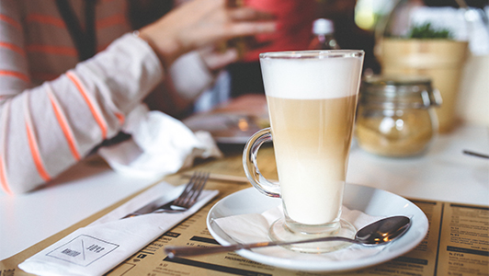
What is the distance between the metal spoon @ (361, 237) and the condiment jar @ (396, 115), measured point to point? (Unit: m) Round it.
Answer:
0.27m
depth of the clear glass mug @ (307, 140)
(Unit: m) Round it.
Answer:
0.30m
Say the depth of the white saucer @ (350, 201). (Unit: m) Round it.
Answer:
0.35m
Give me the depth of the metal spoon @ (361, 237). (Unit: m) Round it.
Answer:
0.28m
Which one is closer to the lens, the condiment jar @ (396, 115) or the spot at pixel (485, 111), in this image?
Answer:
the condiment jar @ (396, 115)
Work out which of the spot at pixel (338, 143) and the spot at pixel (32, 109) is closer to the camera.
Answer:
the spot at pixel (338, 143)
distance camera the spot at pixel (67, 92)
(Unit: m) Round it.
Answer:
0.44m
